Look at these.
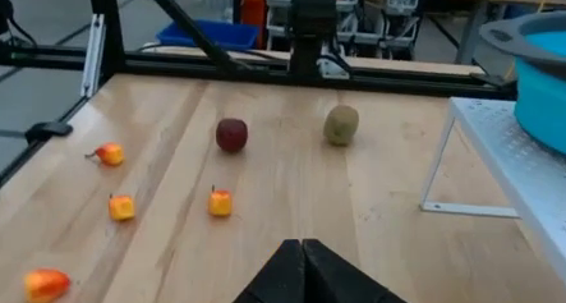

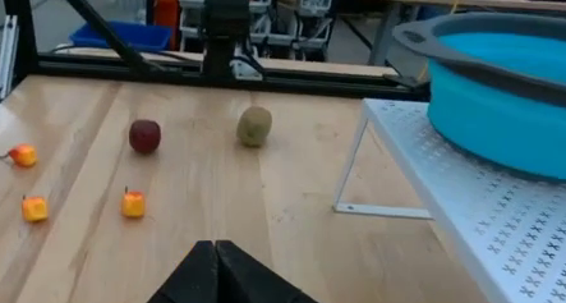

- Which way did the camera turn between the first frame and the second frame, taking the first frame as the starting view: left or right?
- Right
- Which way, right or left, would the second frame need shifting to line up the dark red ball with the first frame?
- Right
